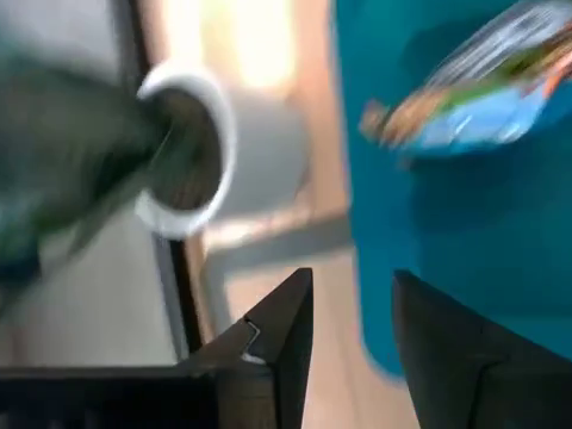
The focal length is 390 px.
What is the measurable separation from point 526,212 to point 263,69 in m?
0.189

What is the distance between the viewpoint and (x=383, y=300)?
0.178 metres

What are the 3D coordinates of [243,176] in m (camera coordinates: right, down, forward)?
(-0.022, -0.020, 0.206)

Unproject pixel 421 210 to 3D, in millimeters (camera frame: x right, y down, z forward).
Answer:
(78, -2, 217)

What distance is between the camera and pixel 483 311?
0.203m

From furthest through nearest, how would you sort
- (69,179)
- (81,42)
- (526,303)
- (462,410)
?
(81,42), (526,303), (69,179), (462,410)

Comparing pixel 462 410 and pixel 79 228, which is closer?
pixel 462 410

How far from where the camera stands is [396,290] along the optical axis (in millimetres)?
94

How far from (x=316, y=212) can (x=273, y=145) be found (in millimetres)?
58

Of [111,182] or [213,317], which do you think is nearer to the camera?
[111,182]

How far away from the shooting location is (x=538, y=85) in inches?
5.84

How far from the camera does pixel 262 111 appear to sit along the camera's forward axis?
223 mm

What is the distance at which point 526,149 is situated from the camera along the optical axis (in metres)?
0.185

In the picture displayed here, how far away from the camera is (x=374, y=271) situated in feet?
0.582

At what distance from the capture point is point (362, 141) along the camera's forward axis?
0.174 m

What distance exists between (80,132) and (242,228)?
162mm

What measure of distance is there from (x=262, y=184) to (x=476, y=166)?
117mm

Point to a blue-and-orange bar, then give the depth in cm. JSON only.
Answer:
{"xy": [522, 76], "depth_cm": 15.1}
